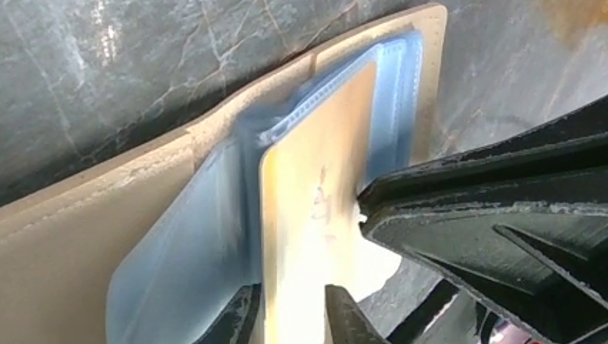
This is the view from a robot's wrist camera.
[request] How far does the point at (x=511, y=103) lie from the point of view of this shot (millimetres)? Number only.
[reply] 303
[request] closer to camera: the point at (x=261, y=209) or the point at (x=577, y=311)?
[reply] point at (x=261, y=209)
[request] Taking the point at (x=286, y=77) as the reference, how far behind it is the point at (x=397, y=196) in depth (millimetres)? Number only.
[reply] 33
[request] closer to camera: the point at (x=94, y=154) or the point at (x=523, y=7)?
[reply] point at (x=94, y=154)
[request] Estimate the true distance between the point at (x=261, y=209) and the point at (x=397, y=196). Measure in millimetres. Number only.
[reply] 52
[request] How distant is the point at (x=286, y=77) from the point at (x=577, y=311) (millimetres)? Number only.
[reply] 120
